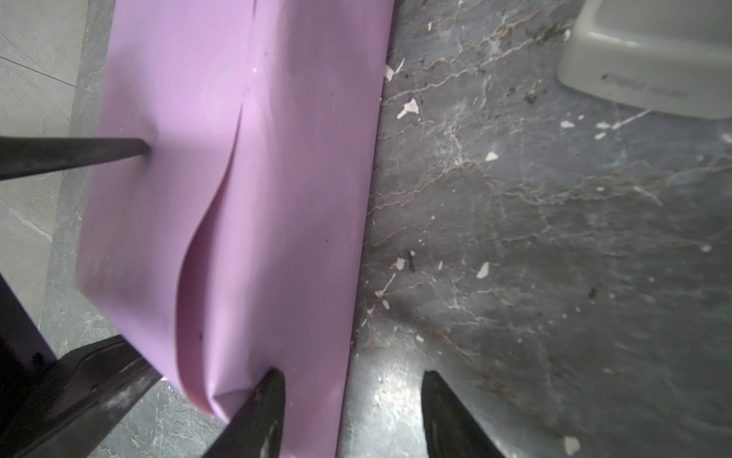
> What's farther from the viewpoint: the surface at 601,348 or the surface at 386,317?
the surface at 386,317
> Does the gap between the lens and the surface at 527,14 exceed 50 millimetres? Answer yes or no.
yes
> closest to cam between the surface at 101,73 and the surface at 307,370?
the surface at 307,370
> Tell me how far into the scene the surface at 355,251 sits, measured from the camera. Report lengths in millimetres.
129 millimetres
> Compute the depth of the surface at 641,350 in camera coordinates. Report lengths in millimetres.
90 millimetres
> If you stretched a string from the surface at 601,348 straight to the surface at 386,317, how long would it be? Report lengths in millimetres.
80 millimetres
